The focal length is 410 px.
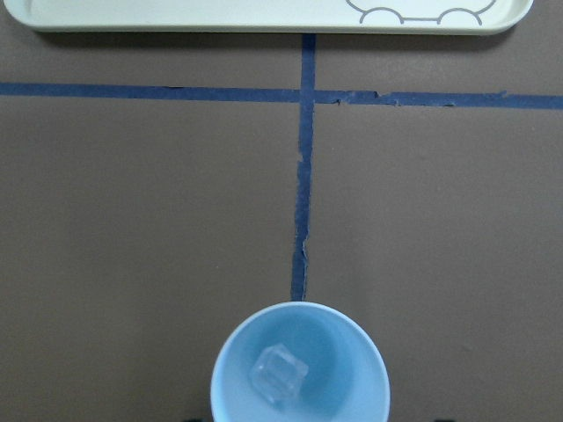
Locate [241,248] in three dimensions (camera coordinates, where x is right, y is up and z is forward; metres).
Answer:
(-0.027, -0.026, 0.271)

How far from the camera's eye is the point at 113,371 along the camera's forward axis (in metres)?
0.262

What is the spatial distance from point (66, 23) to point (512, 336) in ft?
1.214

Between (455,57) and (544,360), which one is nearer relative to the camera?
(544,360)

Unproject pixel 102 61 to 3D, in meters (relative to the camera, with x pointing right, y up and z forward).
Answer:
(-0.131, 0.108, 0.296)

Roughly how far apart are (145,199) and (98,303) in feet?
0.248

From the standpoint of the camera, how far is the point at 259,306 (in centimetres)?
26.5

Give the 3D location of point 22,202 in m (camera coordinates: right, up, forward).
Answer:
(-0.181, 0.005, 0.282)

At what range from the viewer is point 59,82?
29.5 centimetres

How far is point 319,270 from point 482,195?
0.389 feet

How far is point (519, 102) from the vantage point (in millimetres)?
278

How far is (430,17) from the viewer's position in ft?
0.946

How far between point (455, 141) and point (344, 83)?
8.6cm

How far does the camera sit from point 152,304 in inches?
10.54

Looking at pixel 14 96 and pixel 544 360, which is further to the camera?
pixel 14 96

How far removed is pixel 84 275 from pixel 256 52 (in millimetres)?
196

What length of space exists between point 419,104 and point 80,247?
0.251 metres

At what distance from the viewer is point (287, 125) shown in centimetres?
28.3

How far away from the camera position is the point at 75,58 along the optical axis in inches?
11.72

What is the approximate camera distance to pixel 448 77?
28.3cm
